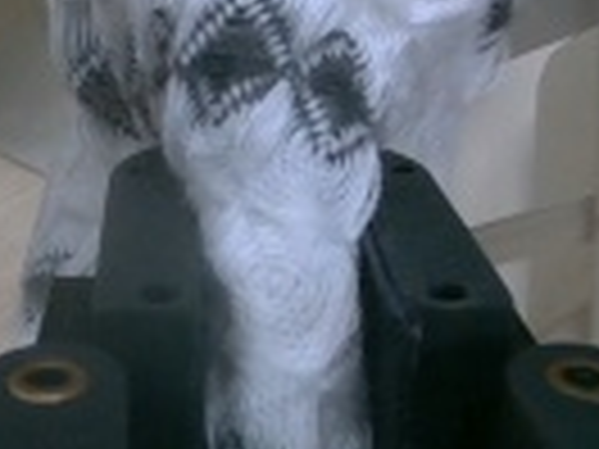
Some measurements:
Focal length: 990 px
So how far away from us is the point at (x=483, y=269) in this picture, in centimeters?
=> 8.4 centimeters
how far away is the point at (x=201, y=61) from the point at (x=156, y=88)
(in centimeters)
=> 0.7 centimeters
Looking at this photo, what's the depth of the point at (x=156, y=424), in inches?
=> 3.1 inches
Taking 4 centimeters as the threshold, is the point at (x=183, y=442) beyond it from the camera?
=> yep
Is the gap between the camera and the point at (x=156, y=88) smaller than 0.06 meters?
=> nope
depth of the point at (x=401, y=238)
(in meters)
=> 0.087 meters
